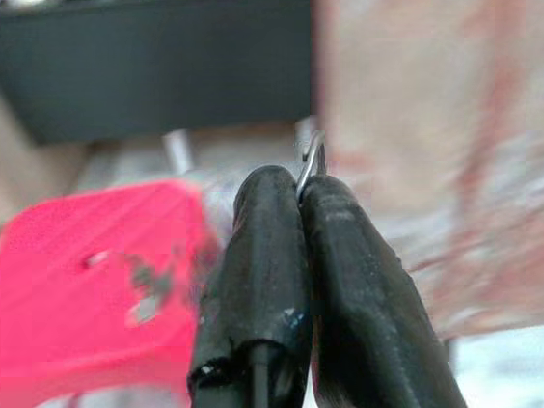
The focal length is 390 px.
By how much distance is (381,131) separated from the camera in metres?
0.29

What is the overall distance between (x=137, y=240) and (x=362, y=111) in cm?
33.2

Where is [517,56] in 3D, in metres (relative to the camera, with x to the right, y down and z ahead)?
(0.169, -0.102, 0.263)

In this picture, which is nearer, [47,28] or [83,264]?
[83,264]

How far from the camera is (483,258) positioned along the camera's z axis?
0.41 m

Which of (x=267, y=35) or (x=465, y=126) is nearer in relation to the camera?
(x=465, y=126)

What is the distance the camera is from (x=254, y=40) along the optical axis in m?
0.88

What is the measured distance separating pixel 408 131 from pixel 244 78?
702 mm

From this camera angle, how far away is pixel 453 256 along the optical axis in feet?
1.30

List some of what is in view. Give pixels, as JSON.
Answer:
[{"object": "thin metal ring", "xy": [312, 158]}]

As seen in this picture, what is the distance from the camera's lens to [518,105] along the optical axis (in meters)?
0.29

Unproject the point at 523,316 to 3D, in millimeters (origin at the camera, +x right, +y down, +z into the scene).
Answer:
(328, 147, 499)

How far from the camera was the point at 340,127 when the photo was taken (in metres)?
0.29

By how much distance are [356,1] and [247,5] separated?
2.234 feet

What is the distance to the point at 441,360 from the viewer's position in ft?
0.20

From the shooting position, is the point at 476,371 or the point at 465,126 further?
the point at 476,371

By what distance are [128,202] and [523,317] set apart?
1.792 ft

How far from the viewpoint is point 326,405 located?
0.211 feet
